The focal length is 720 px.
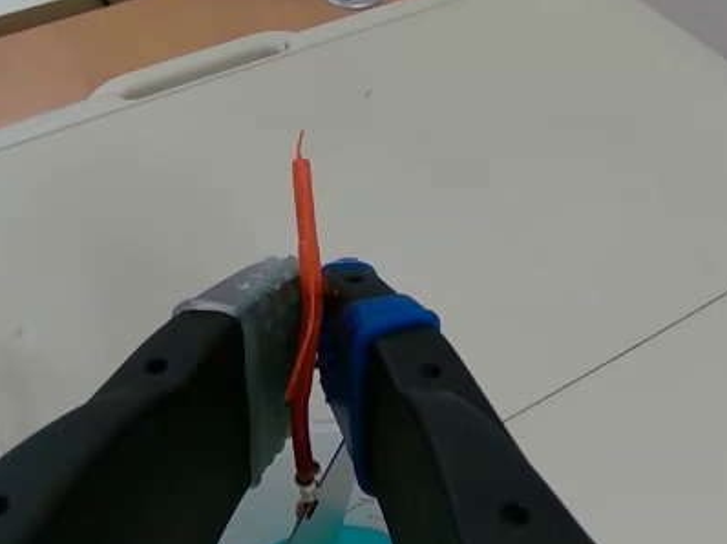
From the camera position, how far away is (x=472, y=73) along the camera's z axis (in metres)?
0.405

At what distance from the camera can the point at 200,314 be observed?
0.102m

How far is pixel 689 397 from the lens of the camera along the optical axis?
28.0 cm

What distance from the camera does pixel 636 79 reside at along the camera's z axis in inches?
15.81

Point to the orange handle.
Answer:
(309, 219)

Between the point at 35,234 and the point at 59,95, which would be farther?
the point at 59,95

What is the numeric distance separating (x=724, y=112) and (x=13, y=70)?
694 mm

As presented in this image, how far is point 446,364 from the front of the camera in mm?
94

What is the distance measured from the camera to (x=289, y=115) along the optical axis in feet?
1.261

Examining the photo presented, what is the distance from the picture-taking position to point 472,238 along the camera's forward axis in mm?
332

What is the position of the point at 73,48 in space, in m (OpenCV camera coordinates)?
(-0.316, -0.245, 0.785)

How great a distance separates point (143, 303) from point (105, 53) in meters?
0.561

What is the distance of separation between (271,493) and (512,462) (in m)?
0.201

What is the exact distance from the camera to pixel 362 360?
103 millimetres

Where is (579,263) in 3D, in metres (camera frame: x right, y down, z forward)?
(0.098, -0.004, 0.322)

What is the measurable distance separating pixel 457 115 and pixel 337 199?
0.088 m

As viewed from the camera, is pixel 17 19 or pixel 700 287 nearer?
pixel 700 287

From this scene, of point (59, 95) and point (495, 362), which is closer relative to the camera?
point (495, 362)
